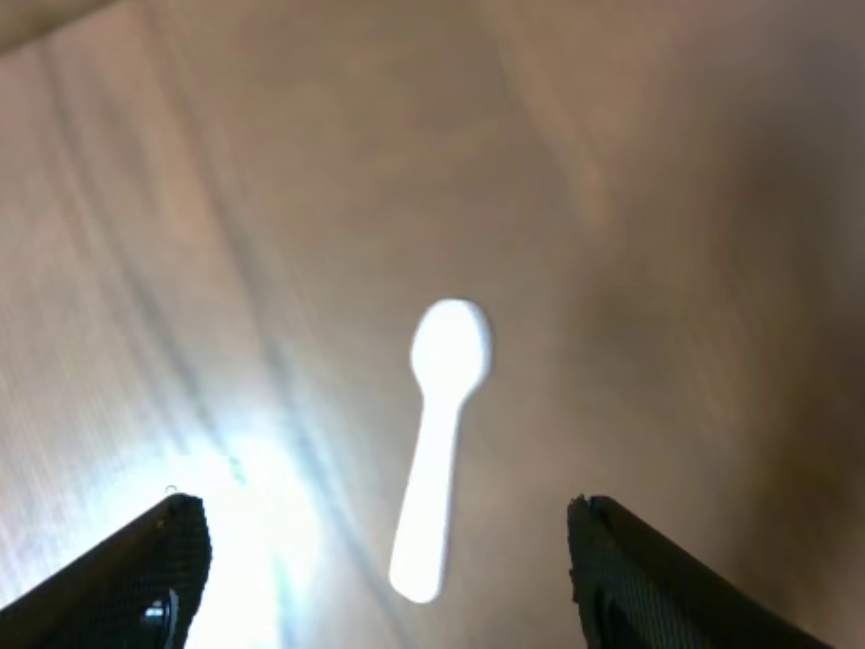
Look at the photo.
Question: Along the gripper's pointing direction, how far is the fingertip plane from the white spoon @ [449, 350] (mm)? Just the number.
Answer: 213

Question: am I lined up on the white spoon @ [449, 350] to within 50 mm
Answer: no

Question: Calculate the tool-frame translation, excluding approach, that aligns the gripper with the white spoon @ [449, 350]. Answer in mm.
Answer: 36 to the right / 87 down

